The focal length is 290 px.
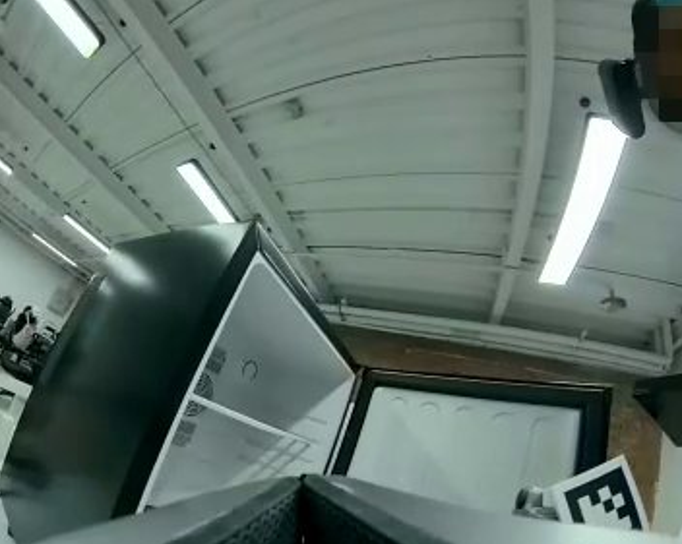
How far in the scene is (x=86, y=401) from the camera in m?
0.215

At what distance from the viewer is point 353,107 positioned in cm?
180.3

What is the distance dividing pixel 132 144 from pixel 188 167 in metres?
1.078

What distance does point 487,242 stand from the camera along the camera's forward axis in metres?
2.339

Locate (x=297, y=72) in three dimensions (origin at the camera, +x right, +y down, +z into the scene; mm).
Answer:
(-228, -1229, 1678)

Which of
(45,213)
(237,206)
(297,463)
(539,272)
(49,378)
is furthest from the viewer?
(45,213)

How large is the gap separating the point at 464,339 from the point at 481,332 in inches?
10.25

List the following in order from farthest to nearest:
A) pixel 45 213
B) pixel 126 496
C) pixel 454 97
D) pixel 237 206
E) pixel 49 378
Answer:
pixel 45 213
pixel 237 206
pixel 454 97
pixel 49 378
pixel 126 496

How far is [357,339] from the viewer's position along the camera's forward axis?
10.945 feet

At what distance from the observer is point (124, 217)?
11.468 ft

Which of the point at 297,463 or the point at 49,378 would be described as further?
the point at 297,463

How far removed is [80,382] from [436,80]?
193.2 centimetres

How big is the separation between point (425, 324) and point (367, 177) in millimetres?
1539

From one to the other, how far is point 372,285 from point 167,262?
3.098 meters

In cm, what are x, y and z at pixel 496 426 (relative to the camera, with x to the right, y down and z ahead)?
(23.8, 21.7, 37.5)

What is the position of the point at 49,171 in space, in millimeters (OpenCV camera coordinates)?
(-3871, -1637, 2906)

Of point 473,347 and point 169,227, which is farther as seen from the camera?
point 169,227

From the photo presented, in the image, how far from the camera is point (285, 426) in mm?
522

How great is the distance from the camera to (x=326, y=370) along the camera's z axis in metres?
0.547

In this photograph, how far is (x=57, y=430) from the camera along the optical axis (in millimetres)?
204

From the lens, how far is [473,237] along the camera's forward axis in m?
2.345

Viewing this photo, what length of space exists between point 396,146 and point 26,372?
4327 millimetres

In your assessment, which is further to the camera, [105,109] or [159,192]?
[159,192]
